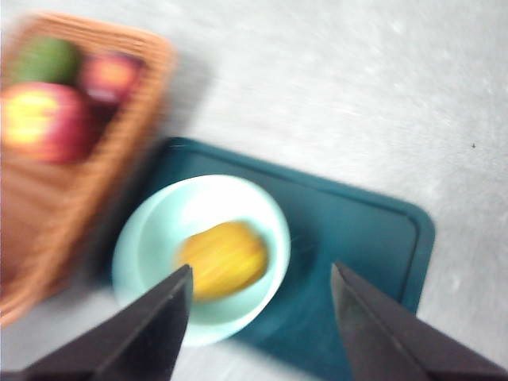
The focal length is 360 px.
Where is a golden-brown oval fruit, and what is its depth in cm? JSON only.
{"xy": [222, 259], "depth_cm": 26.0}
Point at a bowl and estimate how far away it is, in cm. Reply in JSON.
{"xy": [155, 237], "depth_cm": 28.4}
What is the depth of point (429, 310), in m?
0.272
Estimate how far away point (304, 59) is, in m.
0.385
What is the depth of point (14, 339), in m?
0.315
